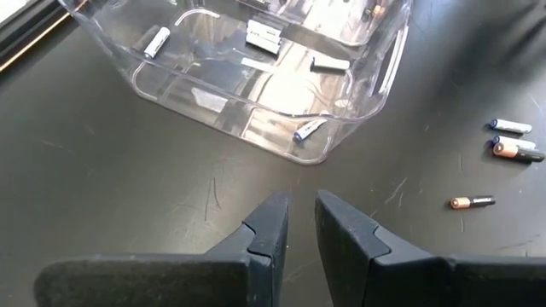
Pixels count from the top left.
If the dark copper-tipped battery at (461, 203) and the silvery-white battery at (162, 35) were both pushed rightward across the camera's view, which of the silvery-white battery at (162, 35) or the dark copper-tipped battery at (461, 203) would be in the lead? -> the dark copper-tipped battery
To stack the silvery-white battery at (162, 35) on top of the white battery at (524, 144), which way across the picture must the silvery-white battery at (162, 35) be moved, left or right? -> right
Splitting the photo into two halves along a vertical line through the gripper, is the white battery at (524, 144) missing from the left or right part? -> left
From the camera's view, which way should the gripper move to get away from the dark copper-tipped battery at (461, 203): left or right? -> left
